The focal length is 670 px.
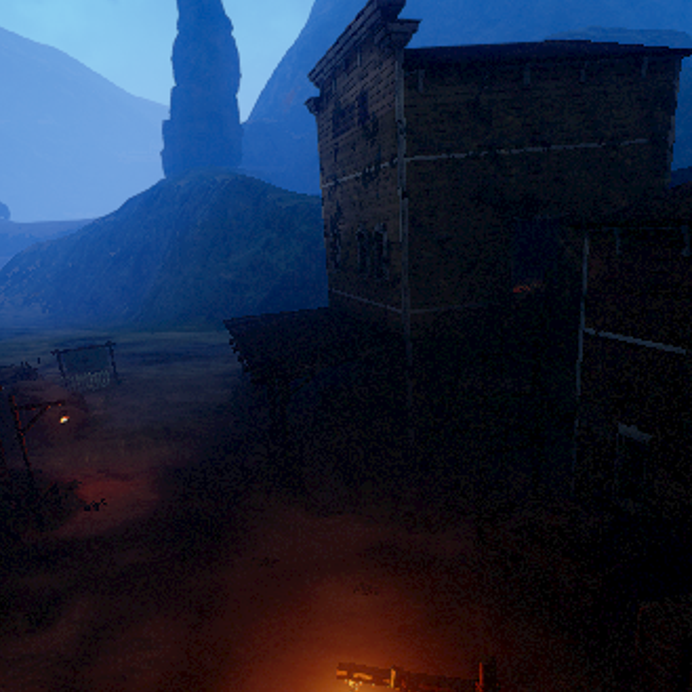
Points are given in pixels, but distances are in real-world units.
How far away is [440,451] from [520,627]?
891 centimetres

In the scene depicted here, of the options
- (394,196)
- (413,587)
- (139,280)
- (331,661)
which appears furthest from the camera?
(139,280)

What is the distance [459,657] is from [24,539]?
12628 mm

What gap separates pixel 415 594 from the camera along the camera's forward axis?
541 inches

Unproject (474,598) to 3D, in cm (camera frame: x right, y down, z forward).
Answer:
(265, 527, 1346)

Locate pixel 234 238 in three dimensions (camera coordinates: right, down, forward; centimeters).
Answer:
(-1107, -983, 6775)

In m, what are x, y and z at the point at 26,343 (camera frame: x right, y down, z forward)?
(-28.36, 0.04, 58.71)

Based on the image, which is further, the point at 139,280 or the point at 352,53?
the point at 139,280

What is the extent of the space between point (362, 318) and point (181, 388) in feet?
49.2

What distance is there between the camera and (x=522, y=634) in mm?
12124

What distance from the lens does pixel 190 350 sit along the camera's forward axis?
159 ft

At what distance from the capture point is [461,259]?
20.1 meters

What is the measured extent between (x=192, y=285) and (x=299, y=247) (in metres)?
11.1

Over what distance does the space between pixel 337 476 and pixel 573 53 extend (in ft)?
42.6

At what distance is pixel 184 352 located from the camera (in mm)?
47686

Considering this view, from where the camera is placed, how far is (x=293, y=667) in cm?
1138

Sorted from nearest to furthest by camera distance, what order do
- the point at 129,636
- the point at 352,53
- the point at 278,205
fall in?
the point at 129,636 → the point at 352,53 → the point at 278,205

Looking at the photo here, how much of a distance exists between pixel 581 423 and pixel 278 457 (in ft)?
29.9

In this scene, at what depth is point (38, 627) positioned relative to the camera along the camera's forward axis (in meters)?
13.1

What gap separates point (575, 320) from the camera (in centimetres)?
2132

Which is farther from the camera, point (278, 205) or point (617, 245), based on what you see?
point (278, 205)

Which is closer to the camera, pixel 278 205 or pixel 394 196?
pixel 394 196

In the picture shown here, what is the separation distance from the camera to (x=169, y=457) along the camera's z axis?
24.1 m
